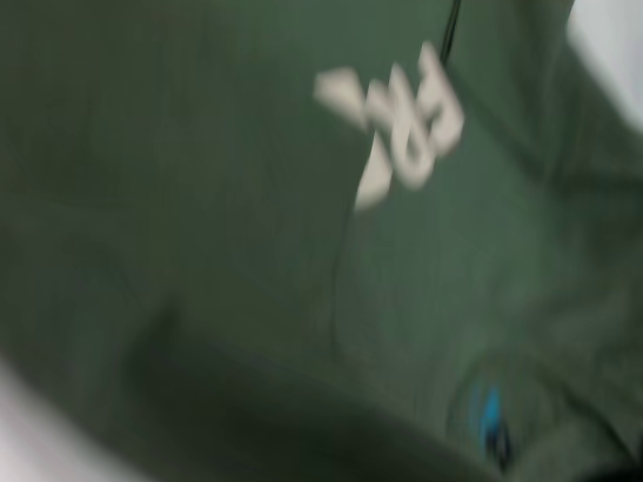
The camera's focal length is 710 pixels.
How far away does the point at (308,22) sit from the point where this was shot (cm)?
Roughly 32.5 cm.
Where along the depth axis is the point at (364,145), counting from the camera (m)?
Roughly 0.344 m.
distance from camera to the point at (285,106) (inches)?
Roughly 12.2 in.
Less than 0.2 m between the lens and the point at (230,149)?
No.
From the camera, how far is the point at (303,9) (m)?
Roughly 0.323 m.
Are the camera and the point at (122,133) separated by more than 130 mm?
Yes.
